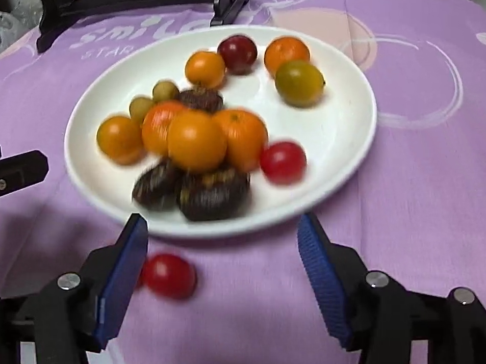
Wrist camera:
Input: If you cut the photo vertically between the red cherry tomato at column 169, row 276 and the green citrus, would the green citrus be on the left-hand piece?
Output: No.
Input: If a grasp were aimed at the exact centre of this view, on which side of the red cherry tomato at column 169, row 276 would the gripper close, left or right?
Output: Right.
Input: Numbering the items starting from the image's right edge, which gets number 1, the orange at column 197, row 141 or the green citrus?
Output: The green citrus.
